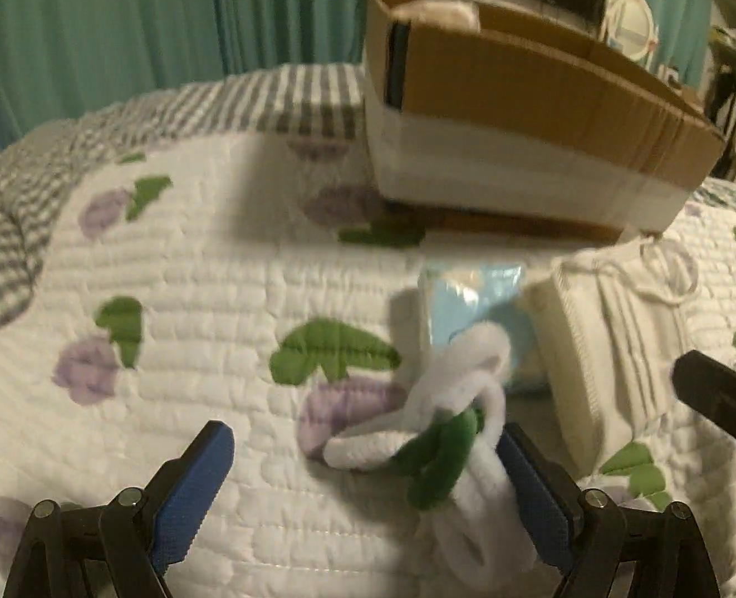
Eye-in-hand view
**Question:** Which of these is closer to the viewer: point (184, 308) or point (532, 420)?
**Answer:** Point (532, 420)

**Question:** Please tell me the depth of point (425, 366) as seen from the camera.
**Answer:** 12.3 cm

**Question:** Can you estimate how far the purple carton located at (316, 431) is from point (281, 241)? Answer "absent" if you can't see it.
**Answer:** absent

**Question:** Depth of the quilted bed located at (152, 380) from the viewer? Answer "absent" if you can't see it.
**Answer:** 12.4 cm

